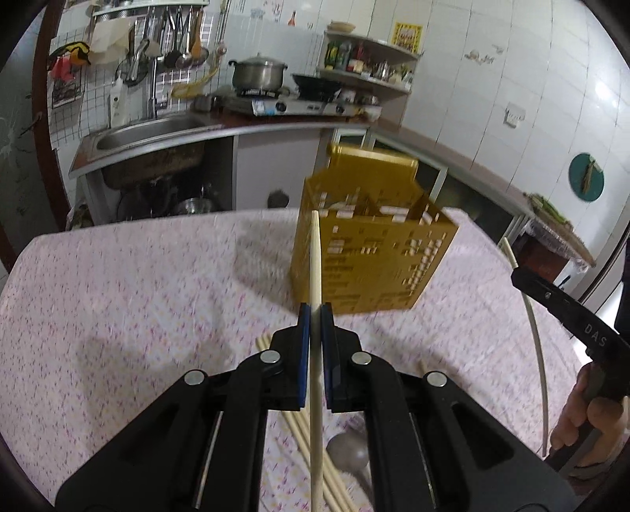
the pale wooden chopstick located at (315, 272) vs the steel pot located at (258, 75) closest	pale wooden chopstick
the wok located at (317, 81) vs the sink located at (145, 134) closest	sink
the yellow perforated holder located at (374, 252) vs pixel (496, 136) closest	yellow perforated holder located at (374, 252)
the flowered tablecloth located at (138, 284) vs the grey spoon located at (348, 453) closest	grey spoon
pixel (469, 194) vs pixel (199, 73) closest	pixel (199, 73)
